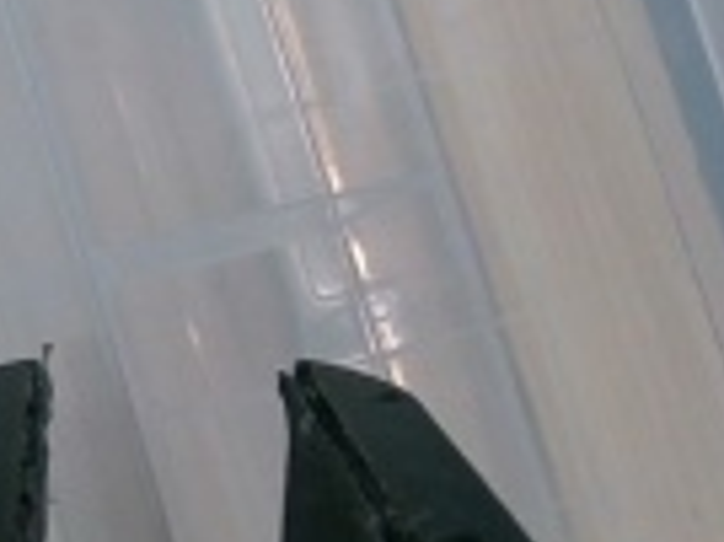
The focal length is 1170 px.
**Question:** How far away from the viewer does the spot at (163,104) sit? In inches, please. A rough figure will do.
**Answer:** Around 13 in.

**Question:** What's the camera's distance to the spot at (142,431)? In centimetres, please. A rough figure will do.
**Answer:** Approximately 30 cm.

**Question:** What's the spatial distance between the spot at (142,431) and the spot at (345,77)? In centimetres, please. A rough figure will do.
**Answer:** About 12 cm apart.

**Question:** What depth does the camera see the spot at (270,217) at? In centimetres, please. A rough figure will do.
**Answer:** Somewhere near 33 cm.

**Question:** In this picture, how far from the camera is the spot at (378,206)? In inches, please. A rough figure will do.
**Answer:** Looks like 14 in.

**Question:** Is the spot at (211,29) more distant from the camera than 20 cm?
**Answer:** Yes

